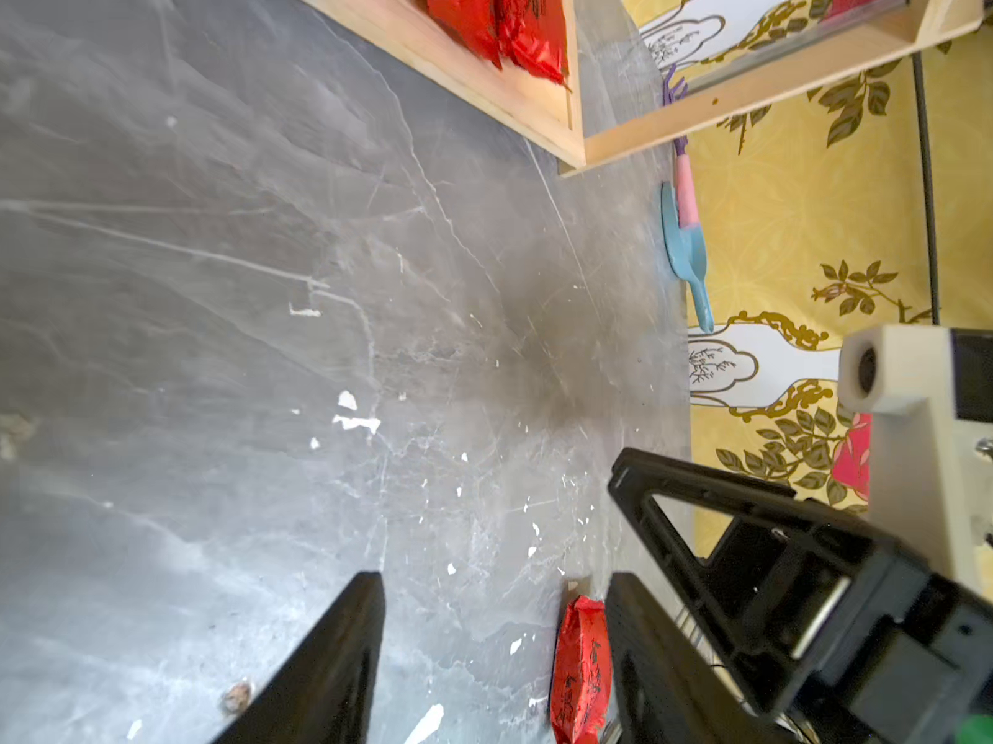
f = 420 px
<question>Distance and direction, both horizontal and vertical, from the gripper's aim to the red tea bag near (475, 24)? (Unit: cm)</question>
<answer>Roughly 0.6 centimeters to the left and 13.4 centimeters up.</answer>
<question>For alignment with the red foil packet near (532, 29), how much vertical motion in the tool frame does the gripper need? (Unit: cm)</question>
<answer>About 13.7 centimeters up.</answer>
<question>How far do I shift left or right to line up with the red foil packet near (532, 29)? (Unit: cm)</question>
<answer>Roughly 2.4 centimeters to the right for the red foil packet near (532, 29).</answer>
